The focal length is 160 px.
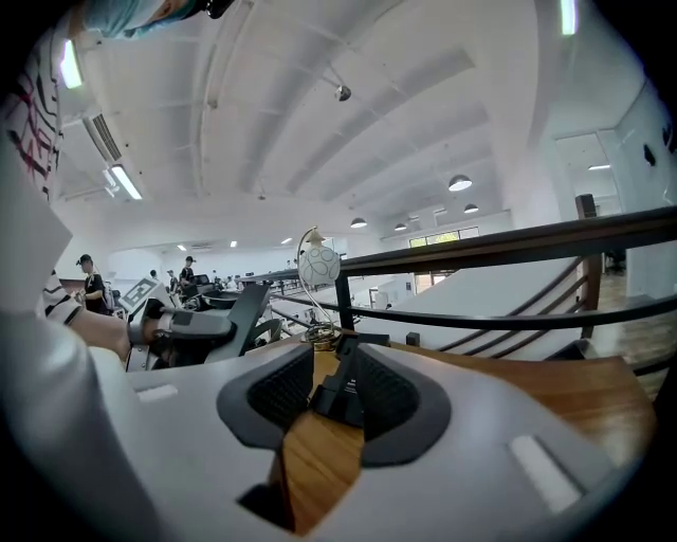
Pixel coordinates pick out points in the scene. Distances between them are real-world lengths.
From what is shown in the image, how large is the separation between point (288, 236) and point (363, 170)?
316.2 centimetres

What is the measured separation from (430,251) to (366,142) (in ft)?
13.70

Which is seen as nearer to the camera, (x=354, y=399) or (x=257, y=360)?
(x=257, y=360)

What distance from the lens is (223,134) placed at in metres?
2.23

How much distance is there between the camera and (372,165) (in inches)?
162.92

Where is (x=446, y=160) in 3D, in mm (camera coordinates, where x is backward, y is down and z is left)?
(-3485, -3058, -3172)

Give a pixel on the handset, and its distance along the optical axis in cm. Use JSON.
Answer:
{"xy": [244, 309], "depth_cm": 21.0}

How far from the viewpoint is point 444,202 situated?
5.24m

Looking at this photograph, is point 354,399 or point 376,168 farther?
point 376,168

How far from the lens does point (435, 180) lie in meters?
4.45

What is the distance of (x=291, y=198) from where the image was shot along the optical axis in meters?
5.12

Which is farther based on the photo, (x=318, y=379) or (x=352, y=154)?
(x=352, y=154)

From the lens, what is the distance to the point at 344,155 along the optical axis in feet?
12.17

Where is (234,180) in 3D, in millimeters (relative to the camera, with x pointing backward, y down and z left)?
(-3721, -2452, 2796)

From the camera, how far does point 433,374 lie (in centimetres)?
6.2

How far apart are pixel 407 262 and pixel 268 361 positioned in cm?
51.6

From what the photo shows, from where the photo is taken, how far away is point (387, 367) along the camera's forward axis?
76mm

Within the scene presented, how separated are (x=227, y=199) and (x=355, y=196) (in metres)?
4.34
